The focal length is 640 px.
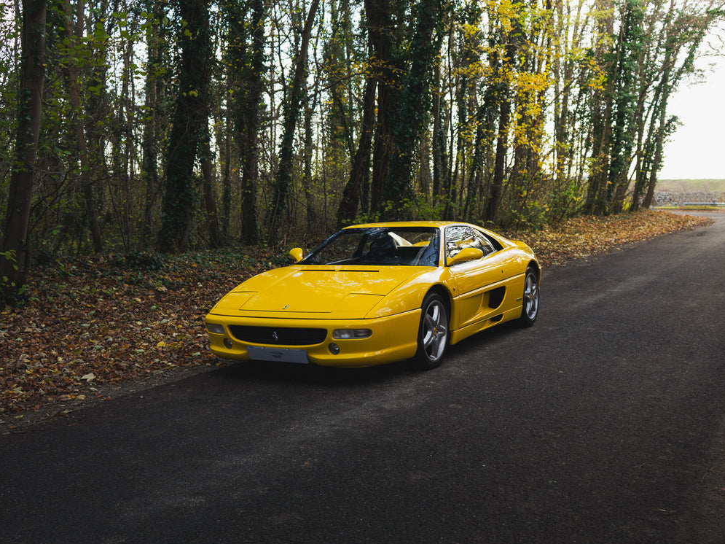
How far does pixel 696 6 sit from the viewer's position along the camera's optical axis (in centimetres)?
3088

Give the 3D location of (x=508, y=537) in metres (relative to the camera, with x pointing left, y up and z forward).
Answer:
(-0.69, -1.25, 2.98)

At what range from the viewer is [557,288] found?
10.9 meters

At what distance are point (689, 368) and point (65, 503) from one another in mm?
5256

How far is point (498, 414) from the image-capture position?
4.72 meters

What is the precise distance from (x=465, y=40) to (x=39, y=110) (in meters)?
12.0

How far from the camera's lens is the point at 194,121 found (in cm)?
1306

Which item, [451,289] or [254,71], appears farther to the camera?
[254,71]

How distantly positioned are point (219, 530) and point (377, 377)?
292 cm

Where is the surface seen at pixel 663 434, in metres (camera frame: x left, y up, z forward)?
(-2.05, -1.11, 4.29)

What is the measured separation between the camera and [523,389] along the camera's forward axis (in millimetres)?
5342

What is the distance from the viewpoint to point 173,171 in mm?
13214

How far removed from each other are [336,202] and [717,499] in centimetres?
1932

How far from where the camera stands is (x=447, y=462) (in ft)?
12.6

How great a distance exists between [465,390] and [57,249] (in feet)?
36.4

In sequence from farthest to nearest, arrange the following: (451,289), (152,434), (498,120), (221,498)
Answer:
(498,120) → (451,289) → (152,434) → (221,498)

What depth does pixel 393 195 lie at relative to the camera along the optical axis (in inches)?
591

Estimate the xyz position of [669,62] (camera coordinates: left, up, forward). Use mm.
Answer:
(-15572, 10587, 32474)

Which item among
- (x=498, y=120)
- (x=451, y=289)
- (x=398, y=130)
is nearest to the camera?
(x=451, y=289)

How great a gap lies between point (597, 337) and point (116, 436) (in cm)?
519

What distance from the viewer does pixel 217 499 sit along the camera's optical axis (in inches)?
135

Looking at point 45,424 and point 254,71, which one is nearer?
point 45,424
